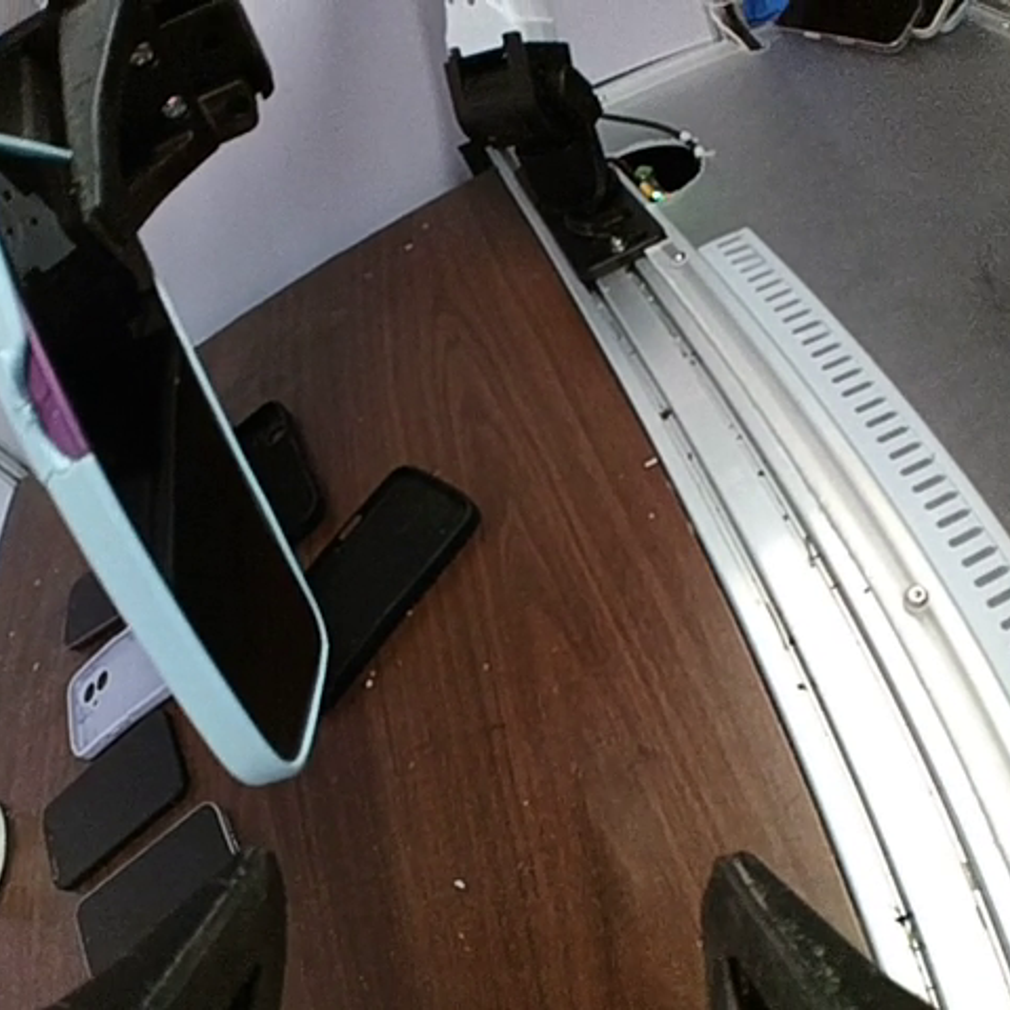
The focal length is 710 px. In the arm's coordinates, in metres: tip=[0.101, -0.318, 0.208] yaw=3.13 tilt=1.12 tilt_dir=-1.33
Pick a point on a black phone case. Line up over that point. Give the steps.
Black phone case: pixel (415, 520)
Going straight down, the gripper lands at: (720, 933)
Gap right in the picture ≈ -0.143 m
Gap up in the picture ≈ 0.232 m
Picture right, in the arm's axes = (cos(yaw), sin(yaw)) = (cos(3.13), sin(3.13)) = (-1.000, 0.012)
Picture up, in the arm's axes = (-sin(yaw), cos(yaw)) = (-0.012, -1.000)
Move = gap right × picture right + gap up × picture up = -0.143 × (-1.000, 0.012) + 0.232 × (-0.012, -1.000) = (0.140, -0.234) m
Goal = tip + move = (0.101, -0.318) + (0.140, -0.234) = (0.241, -0.552) m
Length of the move = √(0.140² + (-0.234)²) = 0.273 m
Already lined up (within 0.02 m)? 0.273 ≥ 0.02, so no
